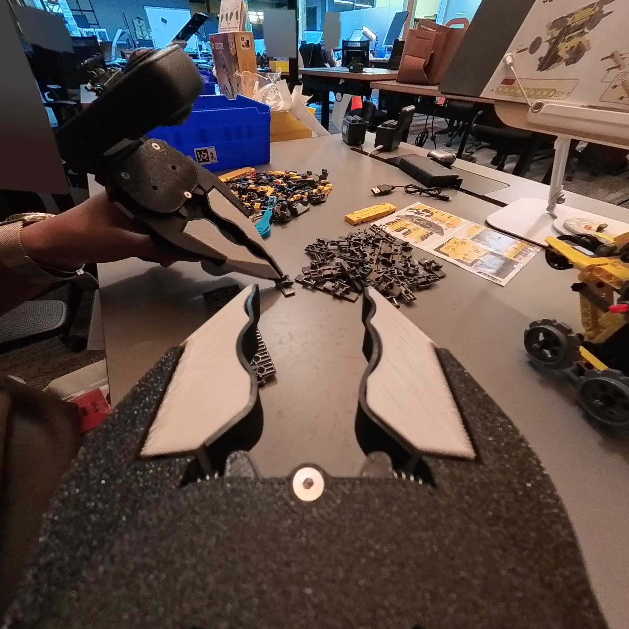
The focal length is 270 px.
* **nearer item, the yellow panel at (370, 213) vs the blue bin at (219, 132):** the yellow panel
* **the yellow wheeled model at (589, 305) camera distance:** 222mm
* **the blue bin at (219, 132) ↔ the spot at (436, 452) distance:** 629mm
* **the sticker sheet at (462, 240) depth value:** 370mm
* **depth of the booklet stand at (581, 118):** 278mm
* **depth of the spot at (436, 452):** 62mm
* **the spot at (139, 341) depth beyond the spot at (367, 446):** 159mm
